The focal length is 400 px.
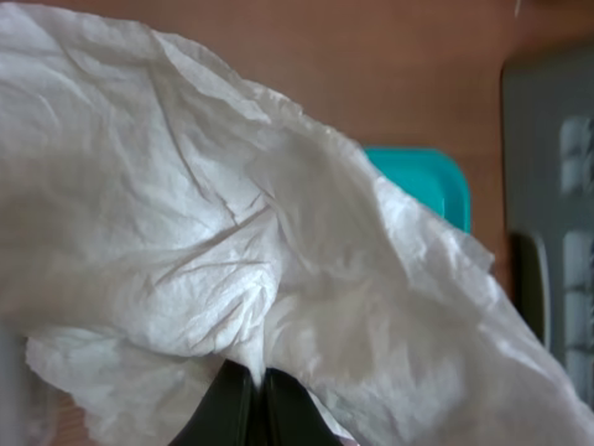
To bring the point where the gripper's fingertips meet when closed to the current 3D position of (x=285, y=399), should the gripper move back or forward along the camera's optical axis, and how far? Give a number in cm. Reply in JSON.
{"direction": "back", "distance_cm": 2.7}

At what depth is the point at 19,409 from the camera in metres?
0.249

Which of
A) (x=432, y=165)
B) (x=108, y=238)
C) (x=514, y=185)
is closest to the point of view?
(x=108, y=238)

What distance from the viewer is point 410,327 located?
0.552 feet

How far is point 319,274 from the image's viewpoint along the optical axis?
0.168m

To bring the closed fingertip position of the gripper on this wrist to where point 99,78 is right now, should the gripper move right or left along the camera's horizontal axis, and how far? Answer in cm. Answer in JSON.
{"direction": "left", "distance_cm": 8.0}

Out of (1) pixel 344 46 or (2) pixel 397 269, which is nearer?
(2) pixel 397 269

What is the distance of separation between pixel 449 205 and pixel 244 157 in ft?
0.860

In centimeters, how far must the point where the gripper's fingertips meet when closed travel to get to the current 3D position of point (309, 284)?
7.6

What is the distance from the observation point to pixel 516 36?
0.415 meters

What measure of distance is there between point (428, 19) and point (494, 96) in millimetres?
100

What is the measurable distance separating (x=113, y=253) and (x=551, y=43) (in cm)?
47.4

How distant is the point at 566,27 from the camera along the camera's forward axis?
44.1cm

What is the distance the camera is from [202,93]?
0.592 feet

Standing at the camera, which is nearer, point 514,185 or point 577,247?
point 577,247

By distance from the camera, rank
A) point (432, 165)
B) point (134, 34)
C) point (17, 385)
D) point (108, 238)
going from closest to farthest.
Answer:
point (108, 238)
point (134, 34)
point (17, 385)
point (432, 165)

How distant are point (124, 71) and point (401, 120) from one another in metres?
0.253

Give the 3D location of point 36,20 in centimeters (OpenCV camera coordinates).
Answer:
(-11.9, -9.3, 17.2)

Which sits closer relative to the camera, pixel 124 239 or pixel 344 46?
pixel 124 239

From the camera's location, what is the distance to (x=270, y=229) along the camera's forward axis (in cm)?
16.7

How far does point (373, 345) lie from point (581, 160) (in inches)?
11.81

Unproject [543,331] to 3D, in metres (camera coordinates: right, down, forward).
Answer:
(0.228, 0.101, 0.394)

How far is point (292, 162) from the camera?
169mm

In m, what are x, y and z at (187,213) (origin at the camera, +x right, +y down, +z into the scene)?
(-0.045, -0.004, 0.163)

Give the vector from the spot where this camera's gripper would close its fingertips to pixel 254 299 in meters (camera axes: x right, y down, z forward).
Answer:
(-0.007, -0.004, 0.065)

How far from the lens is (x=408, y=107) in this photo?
366mm

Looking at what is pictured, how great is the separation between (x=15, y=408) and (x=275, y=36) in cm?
32.4
